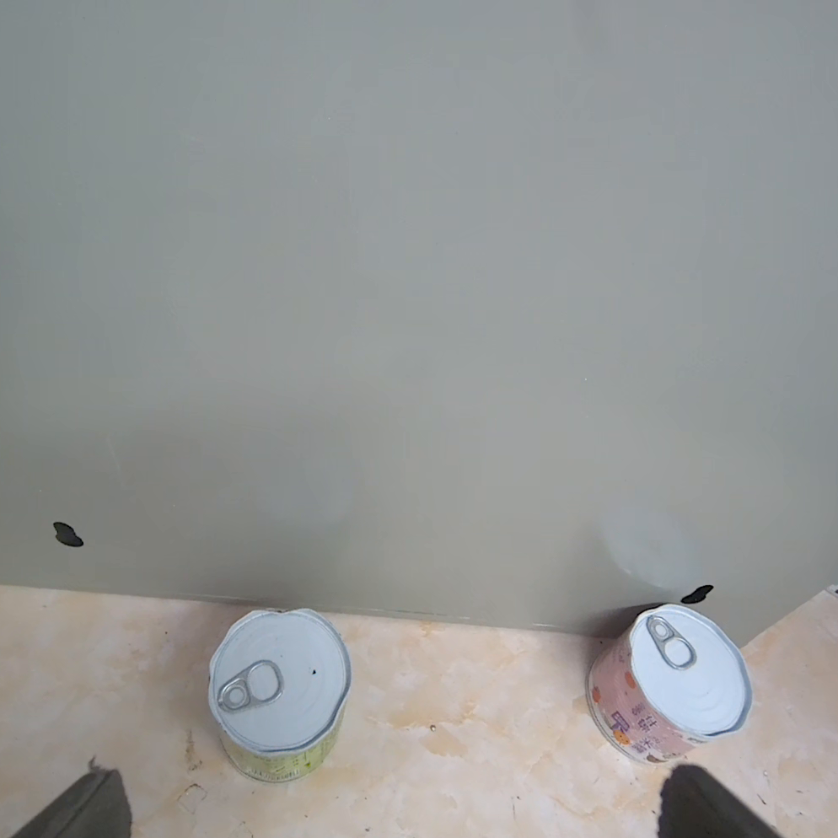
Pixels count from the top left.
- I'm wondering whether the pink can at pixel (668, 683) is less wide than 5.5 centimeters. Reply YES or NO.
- NO
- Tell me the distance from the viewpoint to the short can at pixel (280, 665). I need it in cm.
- 30.2 centimeters
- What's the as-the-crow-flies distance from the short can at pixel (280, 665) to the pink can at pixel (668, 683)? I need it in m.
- 0.222 meters
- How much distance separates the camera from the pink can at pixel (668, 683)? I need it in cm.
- 32.8 centimeters
